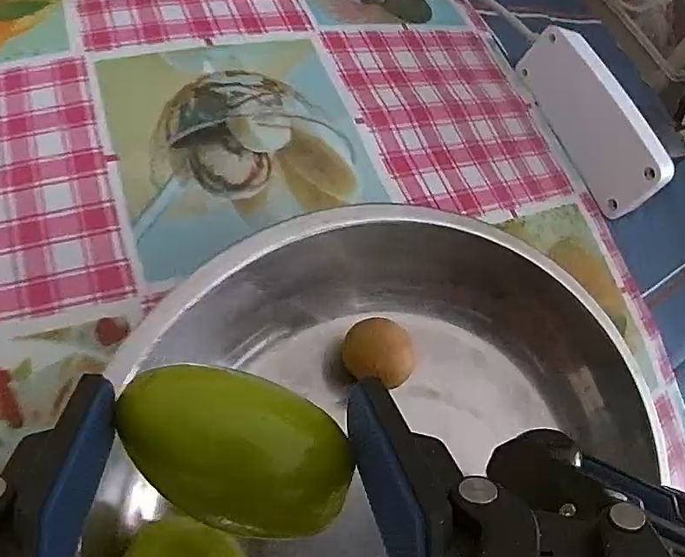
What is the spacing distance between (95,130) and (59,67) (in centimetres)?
4.2

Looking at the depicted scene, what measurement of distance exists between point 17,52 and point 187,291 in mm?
155

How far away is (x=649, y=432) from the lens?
7.64 inches

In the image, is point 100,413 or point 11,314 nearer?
point 100,413

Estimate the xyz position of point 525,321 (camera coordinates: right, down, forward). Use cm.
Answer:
(7.8, 1.8, 21.5)

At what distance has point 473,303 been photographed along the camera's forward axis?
21.4cm

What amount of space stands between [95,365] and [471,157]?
0.20m

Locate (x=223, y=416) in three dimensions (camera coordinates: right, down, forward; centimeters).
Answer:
(-2.3, 2.8, 10.2)

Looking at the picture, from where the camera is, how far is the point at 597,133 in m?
0.28

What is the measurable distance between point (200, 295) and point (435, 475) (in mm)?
91

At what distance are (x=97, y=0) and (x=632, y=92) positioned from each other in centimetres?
40.3

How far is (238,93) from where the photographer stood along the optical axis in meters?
0.23

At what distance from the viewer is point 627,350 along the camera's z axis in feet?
0.67

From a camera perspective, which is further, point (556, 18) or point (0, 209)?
point (556, 18)

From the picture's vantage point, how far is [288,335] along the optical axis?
0.19 meters

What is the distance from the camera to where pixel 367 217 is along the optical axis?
0.18 meters

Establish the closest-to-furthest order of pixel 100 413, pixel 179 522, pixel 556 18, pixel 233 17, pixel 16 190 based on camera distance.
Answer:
pixel 100 413 < pixel 179 522 < pixel 16 190 < pixel 233 17 < pixel 556 18

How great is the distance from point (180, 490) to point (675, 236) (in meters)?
0.35

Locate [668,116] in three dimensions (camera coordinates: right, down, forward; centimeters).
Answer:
(29.2, -13.0, 38.6)

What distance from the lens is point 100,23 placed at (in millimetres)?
217

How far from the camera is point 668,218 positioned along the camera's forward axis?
0.32 metres

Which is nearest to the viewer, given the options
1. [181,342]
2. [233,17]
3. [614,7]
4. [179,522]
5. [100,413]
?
[100,413]

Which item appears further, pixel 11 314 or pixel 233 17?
pixel 233 17
